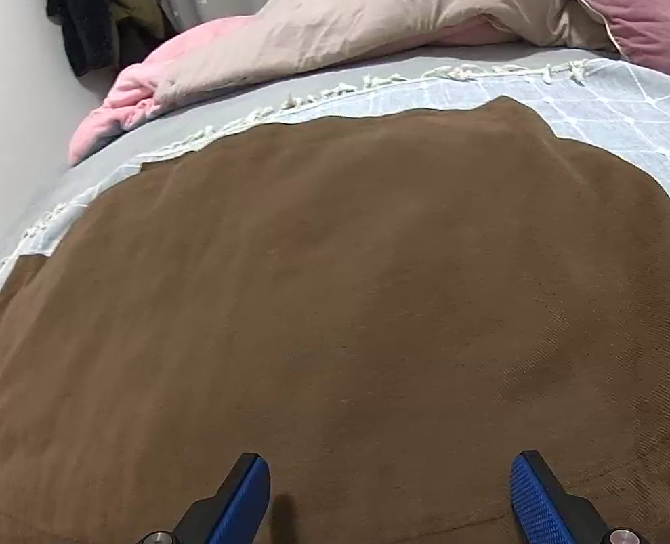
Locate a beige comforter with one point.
(425, 1)
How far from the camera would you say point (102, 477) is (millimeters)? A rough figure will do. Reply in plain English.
Point (102, 477) appears at a camera distance of 150 millimetres.
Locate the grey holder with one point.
I don't see a grey holder.
